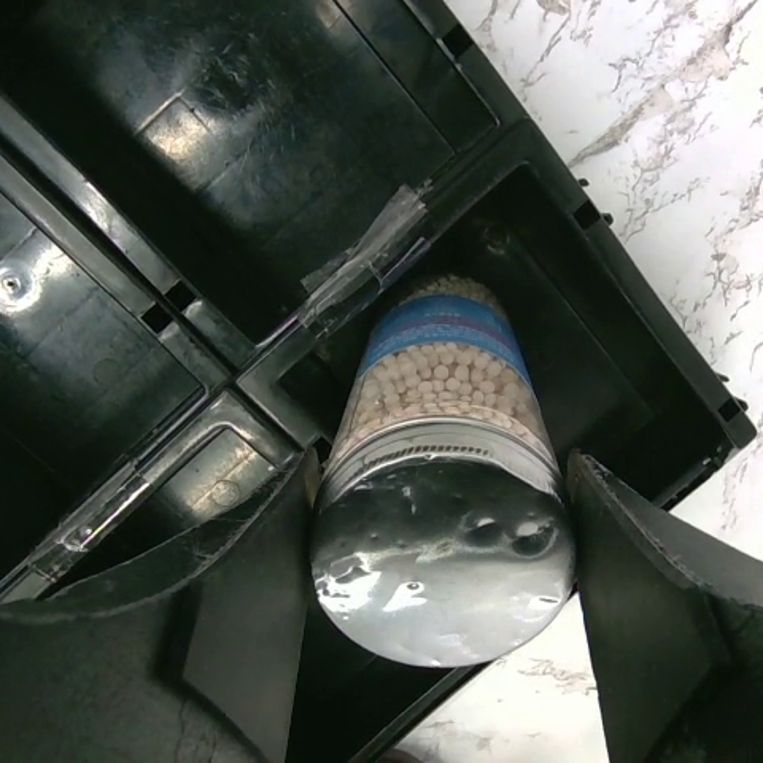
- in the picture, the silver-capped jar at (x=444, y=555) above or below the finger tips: below
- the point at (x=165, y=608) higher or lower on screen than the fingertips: lower
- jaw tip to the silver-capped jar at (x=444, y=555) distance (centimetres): 2.7
